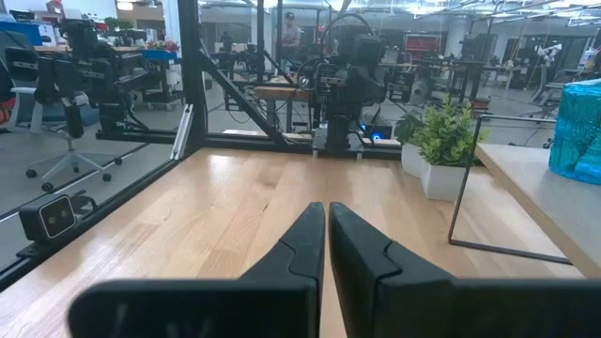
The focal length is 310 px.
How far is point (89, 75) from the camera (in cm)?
74.1
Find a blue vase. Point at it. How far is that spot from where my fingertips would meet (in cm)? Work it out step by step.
Where the fingertips would meet: pixel (329, 218), depth ≈ 10.9 cm
Blue vase: pixel (575, 161), depth ≈ 26.3 cm
Ahead = object depth - fingertip depth = 26.3 - 10.9 = 15.4 cm
Right of the fingertips ≈ 23.0 cm
Down from the fingertips ≈ -2.3 cm
Straight-line distance = √(ahead² + right² + down²) = √(15.4² + 23.0² + (-2.3)²) = 27.8 cm
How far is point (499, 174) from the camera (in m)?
0.288
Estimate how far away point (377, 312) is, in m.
0.064
